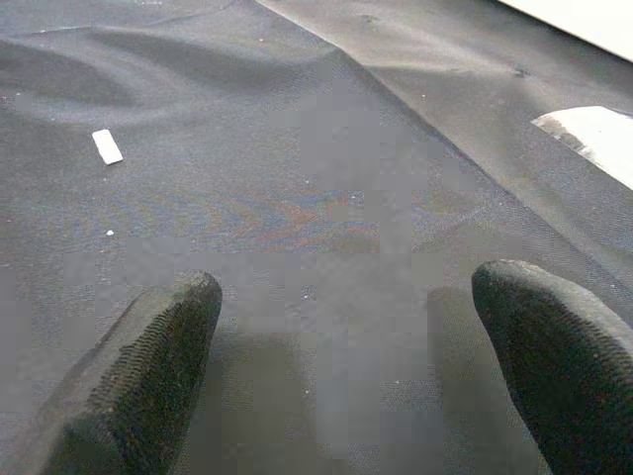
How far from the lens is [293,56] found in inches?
7.82

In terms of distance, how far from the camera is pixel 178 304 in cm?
7.7

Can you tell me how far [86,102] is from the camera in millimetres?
178

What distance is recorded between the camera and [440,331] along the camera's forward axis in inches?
4.48

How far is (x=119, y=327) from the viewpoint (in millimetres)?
70

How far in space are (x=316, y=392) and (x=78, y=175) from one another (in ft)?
0.391

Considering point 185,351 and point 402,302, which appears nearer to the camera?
point 185,351

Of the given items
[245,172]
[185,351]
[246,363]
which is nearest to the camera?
[185,351]

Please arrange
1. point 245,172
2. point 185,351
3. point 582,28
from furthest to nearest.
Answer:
point 582,28, point 245,172, point 185,351

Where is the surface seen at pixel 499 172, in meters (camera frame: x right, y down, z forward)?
(0.069, -0.024, 0.155)

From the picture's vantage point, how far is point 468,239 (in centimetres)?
13.6

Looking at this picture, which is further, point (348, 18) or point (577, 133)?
point (348, 18)

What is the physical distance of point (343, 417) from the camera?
9.8 centimetres

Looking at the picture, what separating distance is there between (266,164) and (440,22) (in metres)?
0.148

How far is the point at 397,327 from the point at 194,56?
0.538ft

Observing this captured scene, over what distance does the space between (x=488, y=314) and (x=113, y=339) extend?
78 millimetres

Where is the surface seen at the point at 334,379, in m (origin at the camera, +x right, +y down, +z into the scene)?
(0.004, 0.038, 0.105)

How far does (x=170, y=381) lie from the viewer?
0.071 metres

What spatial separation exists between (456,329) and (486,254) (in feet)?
0.102

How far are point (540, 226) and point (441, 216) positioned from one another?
0.034m

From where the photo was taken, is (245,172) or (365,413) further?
(245,172)

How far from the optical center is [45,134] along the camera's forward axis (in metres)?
0.164

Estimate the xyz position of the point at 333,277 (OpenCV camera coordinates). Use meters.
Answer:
(0.004, 0.014, 0.126)
